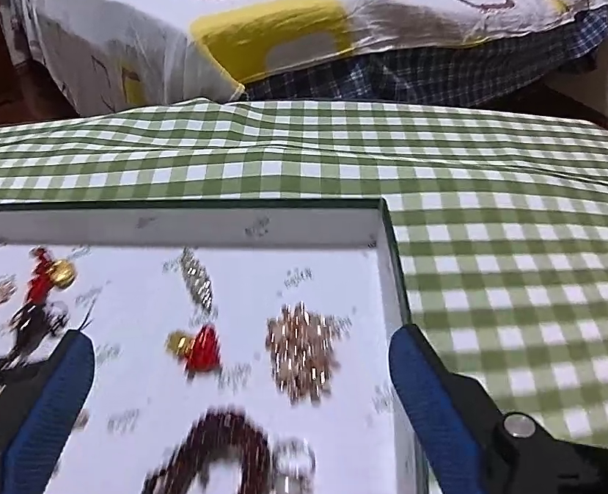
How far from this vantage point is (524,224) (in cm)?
30.0

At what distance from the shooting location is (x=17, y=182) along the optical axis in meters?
0.346

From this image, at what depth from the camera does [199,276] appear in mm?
267

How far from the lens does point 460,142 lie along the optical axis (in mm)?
422

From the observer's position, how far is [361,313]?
24.6 centimetres

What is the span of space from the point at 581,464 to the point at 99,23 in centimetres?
85.2

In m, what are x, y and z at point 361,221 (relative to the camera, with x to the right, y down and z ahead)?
(0.035, -0.015, 0.273)

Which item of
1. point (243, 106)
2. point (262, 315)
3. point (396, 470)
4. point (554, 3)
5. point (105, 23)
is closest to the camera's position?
point (396, 470)

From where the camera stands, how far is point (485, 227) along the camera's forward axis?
0.298 metres

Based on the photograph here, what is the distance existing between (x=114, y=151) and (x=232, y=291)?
20.2 cm

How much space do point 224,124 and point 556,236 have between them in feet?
1.042

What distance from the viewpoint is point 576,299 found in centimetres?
25.0

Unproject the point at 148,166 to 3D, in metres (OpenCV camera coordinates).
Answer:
(-0.125, -0.065, 0.344)

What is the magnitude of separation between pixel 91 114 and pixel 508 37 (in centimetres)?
99.5

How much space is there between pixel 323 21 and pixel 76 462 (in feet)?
1.770

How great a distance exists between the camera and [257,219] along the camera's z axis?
0.273 meters

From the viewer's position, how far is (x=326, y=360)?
223 millimetres

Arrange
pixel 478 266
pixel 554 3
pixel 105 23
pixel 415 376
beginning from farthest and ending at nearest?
pixel 554 3
pixel 105 23
pixel 478 266
pixel 415 376

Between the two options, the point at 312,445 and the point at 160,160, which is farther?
the point at 160,160

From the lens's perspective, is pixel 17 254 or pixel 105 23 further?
pixel 105 23

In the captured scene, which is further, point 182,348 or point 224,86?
point 224,86

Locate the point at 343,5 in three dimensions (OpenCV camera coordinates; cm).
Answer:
(6.2, -31.7, 53.6)

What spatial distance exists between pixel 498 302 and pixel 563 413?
0.080 meters
